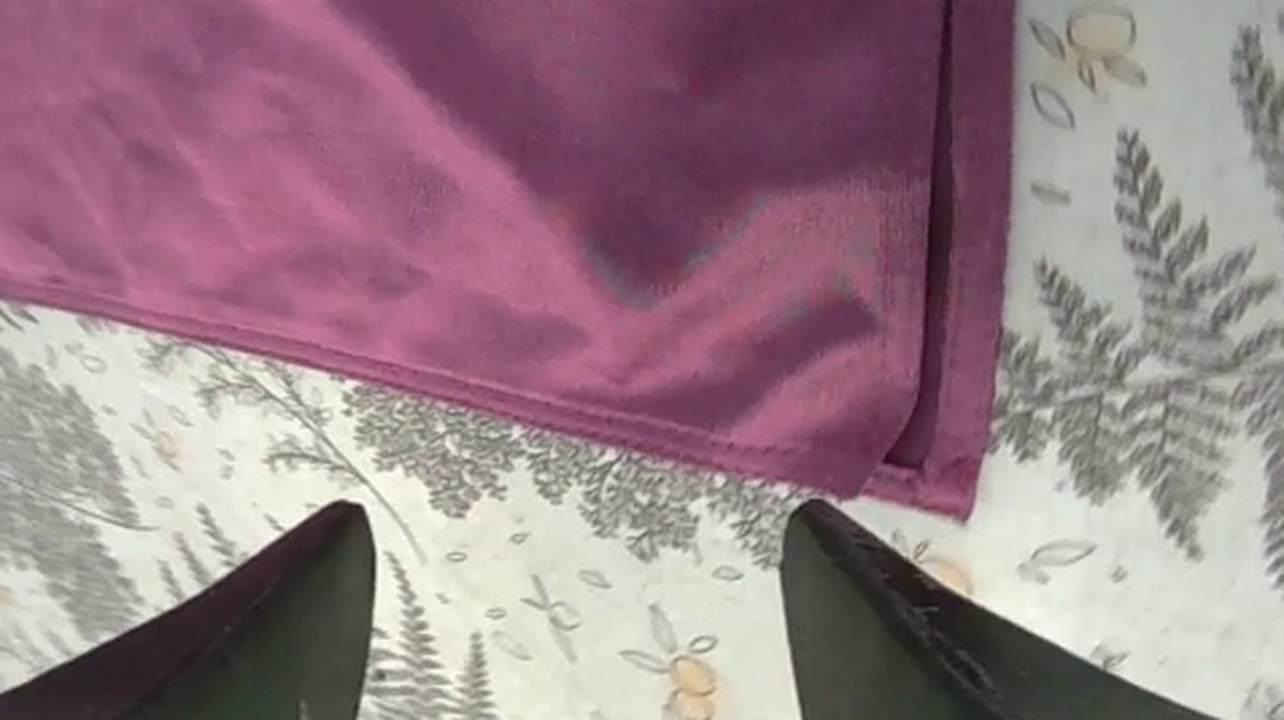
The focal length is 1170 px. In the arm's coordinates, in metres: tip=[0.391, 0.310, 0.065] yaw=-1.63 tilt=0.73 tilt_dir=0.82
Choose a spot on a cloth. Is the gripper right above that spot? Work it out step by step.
Cloth: at (384, 52)
Going straight down, the gripper lands at: (779, 369)
Offset right in the picture ≈ -0.083 m
Offset up in the picture ≈ 0.043 m
Picture right, in the arm's axes = (cos(yaw), sin(yaw)) = (cos(-1.63), sin(-1.63)) = (-0.059, -0.998)
Picture up, in the arm's axes = (-sin(yaw), cos(yaw)) = (0.998, -0.059)
Move = offset right · picture right + offset up · picture up = -0.083 · (-0.059, -0.998) + 0.043 · (0.998, -0.059) = (0.048, 0.080) m
Goal = tip + move = (0.391, 0.310) + (0.048, 0.080) = (0.439, 0.390) m
Length of the move = √(0.048² + 0.080²) = 0.093 m
Lined up (within 0.02 m)? 0.093 ≥ 0.02, so no
